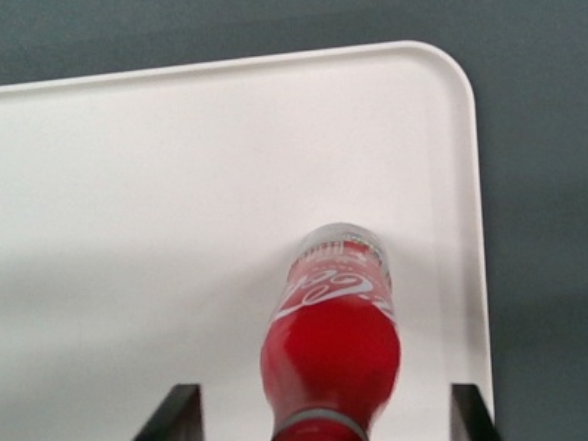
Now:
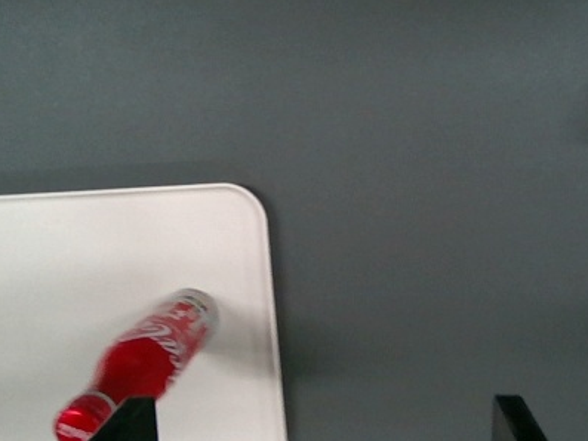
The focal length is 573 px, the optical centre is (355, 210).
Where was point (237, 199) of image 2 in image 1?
[424, 66]
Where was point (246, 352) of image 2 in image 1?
[431, 319]
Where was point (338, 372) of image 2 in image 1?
[571, 338]
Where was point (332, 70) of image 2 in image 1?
out of view
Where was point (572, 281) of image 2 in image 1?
out of view
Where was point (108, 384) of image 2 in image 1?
[328, 388]
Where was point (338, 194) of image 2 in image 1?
[582, 55]
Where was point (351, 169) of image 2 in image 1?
out of view
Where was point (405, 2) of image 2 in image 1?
out of view
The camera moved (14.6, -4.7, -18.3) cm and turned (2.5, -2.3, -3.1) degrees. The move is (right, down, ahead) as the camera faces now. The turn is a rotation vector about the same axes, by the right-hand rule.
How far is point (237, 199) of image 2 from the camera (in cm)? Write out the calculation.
Same point in image 1: (424, 66)
Lens distortion: small
With the camera's turn undone = (424, 66) rotated by (-2.5, 2.3, 3.1) degrees = (454, 96)
Parallax in x = 454 − 237 = 217 px
Pixels from centre = 454 − 355 = 99 px
Depth = (focal length × move right − pixels from centre × move ahead) / parallax = (573 × 14.6 − 99 × (-18.3)) / 217 = (8365.8 − (-1811.7)) / 217 = 10177.5 / 217 = 46.9 cm
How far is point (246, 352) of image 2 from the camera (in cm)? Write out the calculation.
Same point in image 1: (431, 319)
Lens distortion: small
With the camera's turn undone = (431, 319) rotated by (-2.5, 2.3, 3.1) degrees = (449, 351)
Parallax in x = 449 − 246 = 203 px
Pixels from centre = 449 − 355 = 94 px
Depth = (focal length × move right − pixels from centre × move ahead) / parallax = (573 × 14.6 − 94 × (-18.3)) / 203 = (8365.8 − (-1720.2)) / 203 = 10086 / 203 = 49.7 cm
